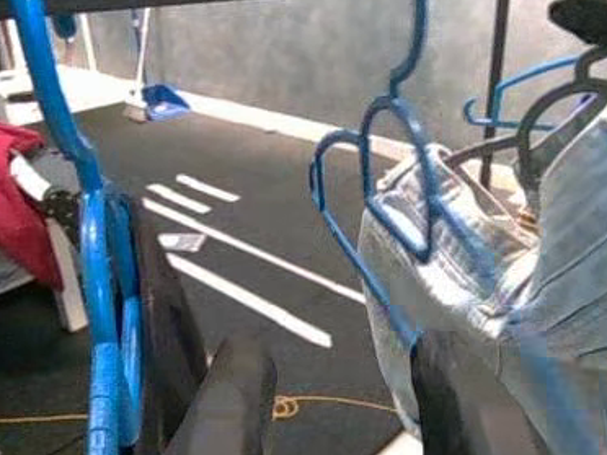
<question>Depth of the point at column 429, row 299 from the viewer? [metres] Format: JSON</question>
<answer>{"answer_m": 0.465}</answer>
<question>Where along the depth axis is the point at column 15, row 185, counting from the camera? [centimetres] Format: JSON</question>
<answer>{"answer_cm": 120.2}</answer>
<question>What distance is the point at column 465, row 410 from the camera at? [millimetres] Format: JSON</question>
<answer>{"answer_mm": 80}</answer>
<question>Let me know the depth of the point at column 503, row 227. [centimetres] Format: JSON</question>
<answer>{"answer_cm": 46.0}</answer>
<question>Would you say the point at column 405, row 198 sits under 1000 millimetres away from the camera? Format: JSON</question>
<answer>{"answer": true}</answer>
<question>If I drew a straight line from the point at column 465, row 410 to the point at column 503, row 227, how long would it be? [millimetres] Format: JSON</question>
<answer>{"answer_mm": 399}</answer>
